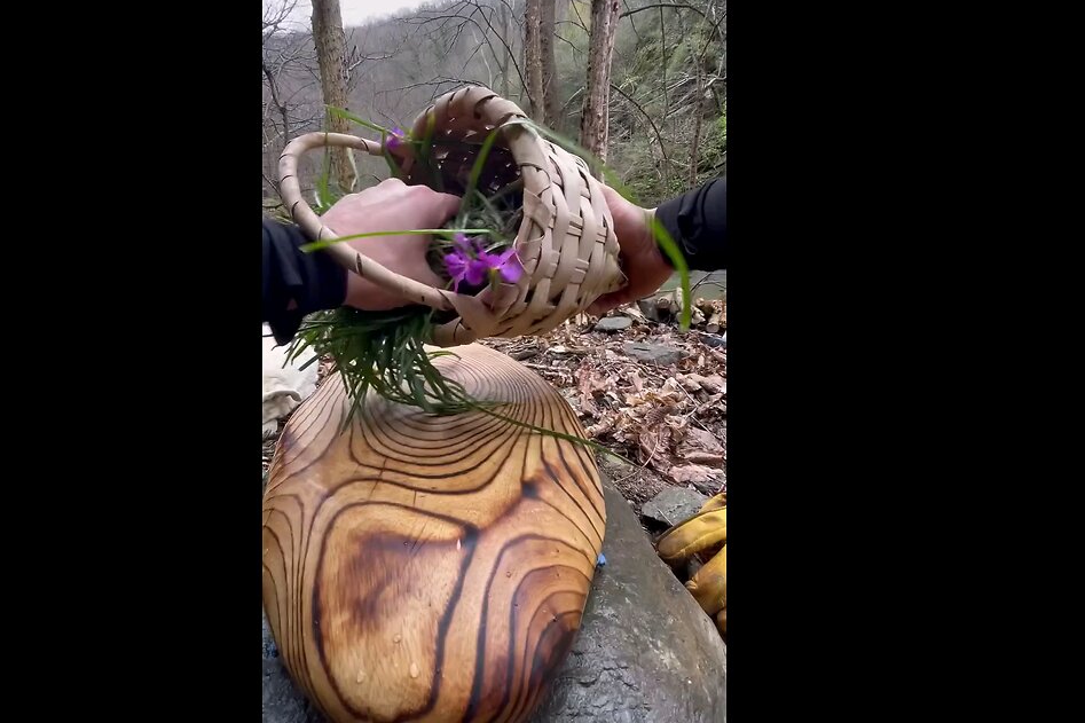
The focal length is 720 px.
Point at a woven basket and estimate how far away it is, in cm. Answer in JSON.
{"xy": [541, 238], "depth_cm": 51.3}
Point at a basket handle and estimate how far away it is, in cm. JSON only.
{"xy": [323, 232], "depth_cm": 48.3}
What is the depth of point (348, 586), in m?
0.471
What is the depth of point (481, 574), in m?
0.477
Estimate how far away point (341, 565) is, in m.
0.483
